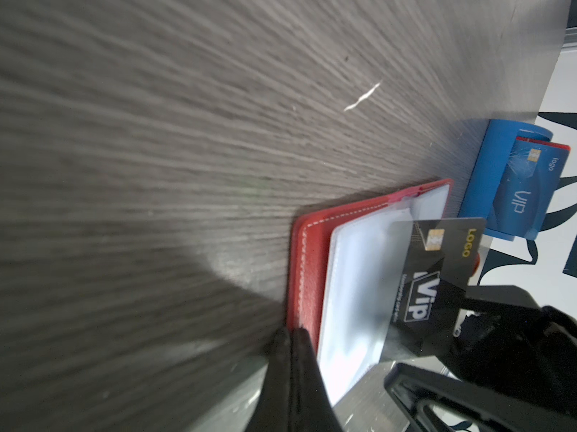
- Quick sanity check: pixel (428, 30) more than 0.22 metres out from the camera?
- no
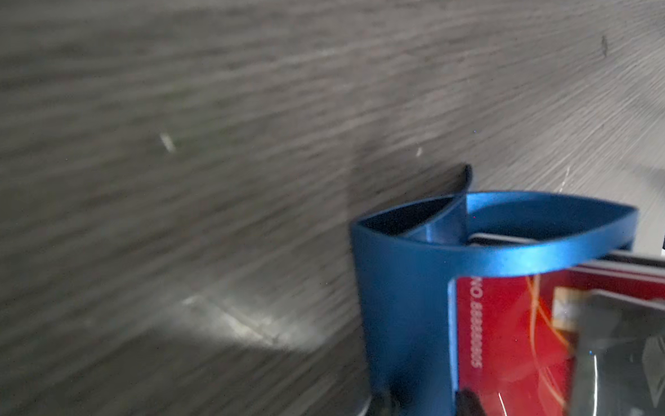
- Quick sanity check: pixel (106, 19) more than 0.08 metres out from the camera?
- no
